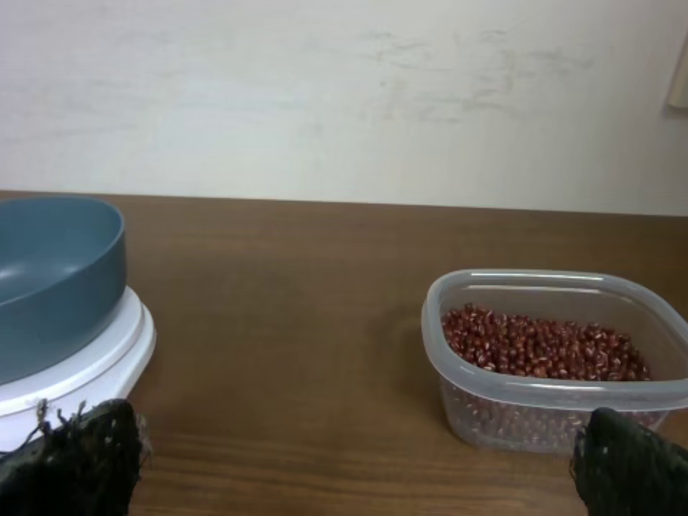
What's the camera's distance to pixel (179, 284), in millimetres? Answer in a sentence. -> The image puts pixel (179, 284) at a depth of 454 millimeters.
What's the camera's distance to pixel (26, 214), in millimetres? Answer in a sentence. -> The image puts pixel (26, 214) at a depth of 371 millimeters.
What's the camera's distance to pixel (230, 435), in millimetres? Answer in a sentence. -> The image puts pixel (230, 435) at a depth of 300 millimeters.
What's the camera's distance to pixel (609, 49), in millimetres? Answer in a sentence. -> The image puts pixel (609, 49) at a depth of 511 millimeters.
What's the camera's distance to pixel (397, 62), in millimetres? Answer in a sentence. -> The image puts pixel (397, 62) at a depth of 539 millimeters.
